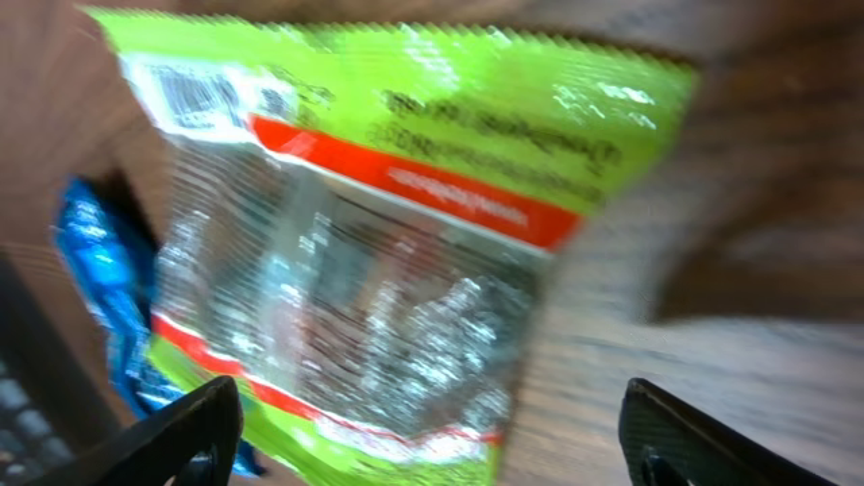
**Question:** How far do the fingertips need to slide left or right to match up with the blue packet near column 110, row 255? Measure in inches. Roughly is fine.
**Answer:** Left by 6 in

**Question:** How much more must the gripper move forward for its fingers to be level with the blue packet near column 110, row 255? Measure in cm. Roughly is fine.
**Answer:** Around 11 cm

